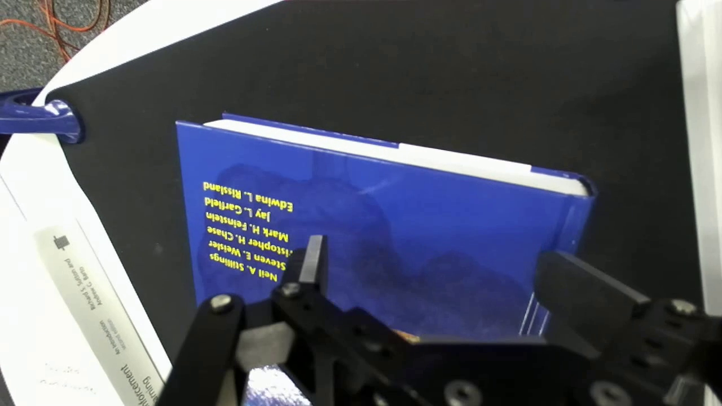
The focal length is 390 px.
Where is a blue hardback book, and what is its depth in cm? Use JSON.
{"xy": [395, 209], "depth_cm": 16.3}
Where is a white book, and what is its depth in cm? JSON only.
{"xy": [77, 313], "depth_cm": 31.4}
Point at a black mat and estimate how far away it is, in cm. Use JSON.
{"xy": [450, 74], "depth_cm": 16.8}
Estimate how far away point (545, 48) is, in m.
0.152
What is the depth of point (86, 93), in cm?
25.7
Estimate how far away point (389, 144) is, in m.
0.190
